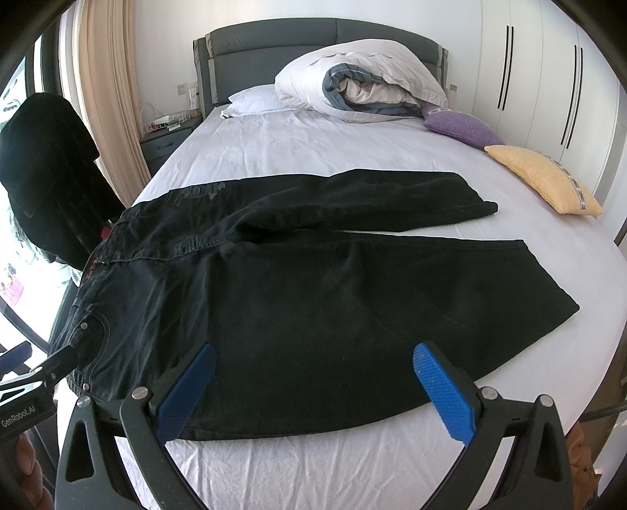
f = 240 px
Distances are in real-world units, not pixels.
The estimated distance from point column 294, row 302 to point column 243, row 258 is 90 mm.
In this image, the depth of point column 408, row 170 is roughly 486 mm.
The straight-line distance between point column 131, row 117 and point column 408, row 170 is 1805 mm.
The camera's distance to point column 131, row 117 comes out to 1076 mm.
Checking point column 294, row 302 against point column 243, row 258, the one with less depth is point column 294, row 302.
The camera sees point column 209, row 144 at a depth of 680 mm.
The real-world distance between point column 474, row 313 and point column 255, row 198 is approximately 371 mm.
The depth of point column 474, row 313 is 230 mm.
